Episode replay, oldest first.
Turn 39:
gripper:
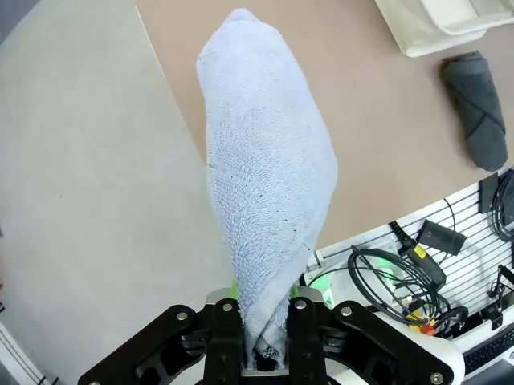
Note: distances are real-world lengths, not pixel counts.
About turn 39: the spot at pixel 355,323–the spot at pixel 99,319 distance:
7.2 feet
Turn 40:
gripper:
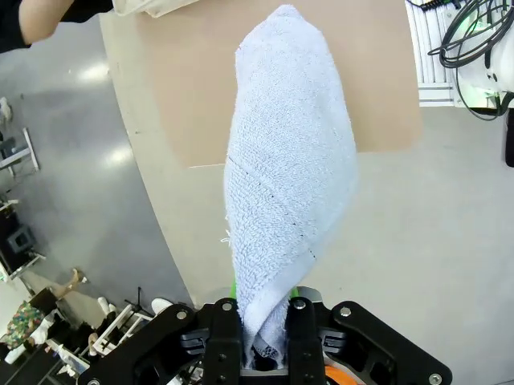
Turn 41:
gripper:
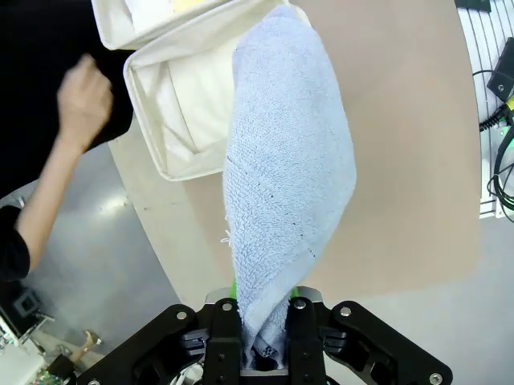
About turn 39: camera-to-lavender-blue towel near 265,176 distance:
0.4 feet
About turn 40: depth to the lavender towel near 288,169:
0.4 feet
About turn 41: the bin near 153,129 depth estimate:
1.5 feet
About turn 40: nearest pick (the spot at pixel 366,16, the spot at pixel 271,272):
the spot at pixel 271,272
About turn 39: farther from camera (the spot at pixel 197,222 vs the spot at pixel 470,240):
the spot at pixel 197,222
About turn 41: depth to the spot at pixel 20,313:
10.1 feet
